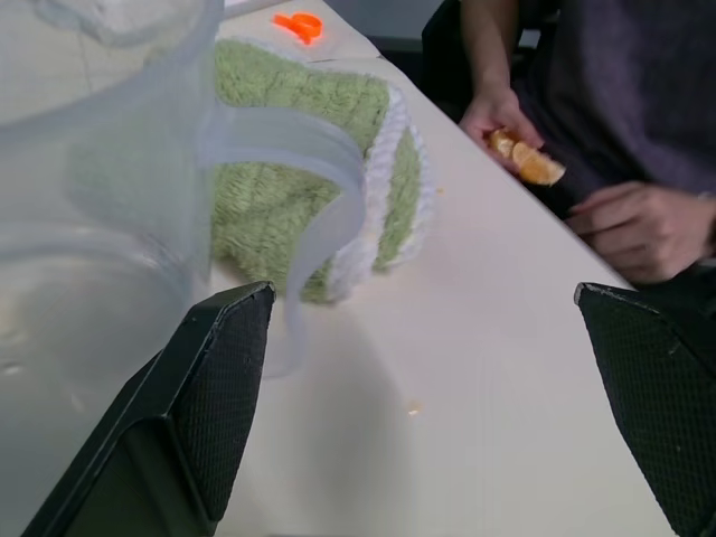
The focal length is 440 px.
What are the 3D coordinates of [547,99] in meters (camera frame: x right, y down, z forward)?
(0.230, -0.200, 0.518)

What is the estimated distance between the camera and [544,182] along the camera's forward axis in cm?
47.0

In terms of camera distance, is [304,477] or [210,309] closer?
[210,309]

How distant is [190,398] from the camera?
2.40 inches

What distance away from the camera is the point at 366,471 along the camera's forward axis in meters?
0.133

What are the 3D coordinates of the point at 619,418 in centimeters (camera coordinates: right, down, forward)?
(5.1, 2.9, 8.3)

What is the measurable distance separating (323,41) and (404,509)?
12.13 inches

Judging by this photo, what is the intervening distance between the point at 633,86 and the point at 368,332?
0.457m

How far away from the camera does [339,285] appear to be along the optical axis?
162mm

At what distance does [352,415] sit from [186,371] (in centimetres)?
9.1

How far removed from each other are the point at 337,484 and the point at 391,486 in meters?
0.017

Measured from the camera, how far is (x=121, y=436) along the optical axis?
0.054m

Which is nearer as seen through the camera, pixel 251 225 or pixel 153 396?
pixel 153 396

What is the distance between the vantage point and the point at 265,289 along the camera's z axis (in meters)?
0.096

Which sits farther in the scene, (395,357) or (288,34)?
(288,34)

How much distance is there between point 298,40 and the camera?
0.306m

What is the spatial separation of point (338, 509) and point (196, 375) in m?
0.084

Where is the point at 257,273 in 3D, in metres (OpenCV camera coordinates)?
(-0.034, 0.002, 0.157)

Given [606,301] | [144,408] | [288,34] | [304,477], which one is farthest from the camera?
[288,34]

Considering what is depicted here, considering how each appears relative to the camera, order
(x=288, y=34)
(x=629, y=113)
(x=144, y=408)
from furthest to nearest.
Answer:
1. (x=629, y=113)
2. (x=288, y=34)
3. (x=144, y=408)

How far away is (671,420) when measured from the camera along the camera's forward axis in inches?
2.76

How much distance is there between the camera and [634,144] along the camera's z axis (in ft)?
1.530

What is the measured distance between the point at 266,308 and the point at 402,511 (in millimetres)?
78
